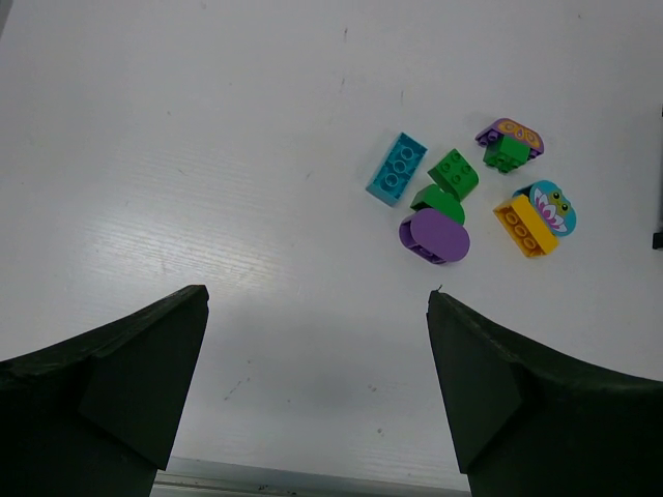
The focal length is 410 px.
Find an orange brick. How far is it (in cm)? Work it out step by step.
Pixel: (521, 225)
Edge pixels: (508, 201), (546, 254)
Span in the image = sqrt((546 - 508)^2 + (254 - 201)^2) = 65 px
Physical span ≈ 6.6 cm
Depth = focal length * physical span / span in the image = 410 * 6.6 / 65 = 41.6 cm
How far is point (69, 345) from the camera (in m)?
0.090
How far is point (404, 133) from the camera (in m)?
0.419
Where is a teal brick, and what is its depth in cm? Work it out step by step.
Pixel: (396, 168)
Edge pixels: (379, 199), (415, 140)
Span in the image = sqrt((415 - 379)^2 + (199 - 140)^2) = 69 px
Physical span ≈ 6.9 cm
Depth = focal length * physical span / span in the image = 410 * 6.9 / 69 = 41.0 cm
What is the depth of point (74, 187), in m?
0.350
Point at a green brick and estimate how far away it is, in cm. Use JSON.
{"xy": [453, 172], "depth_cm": 40.5}
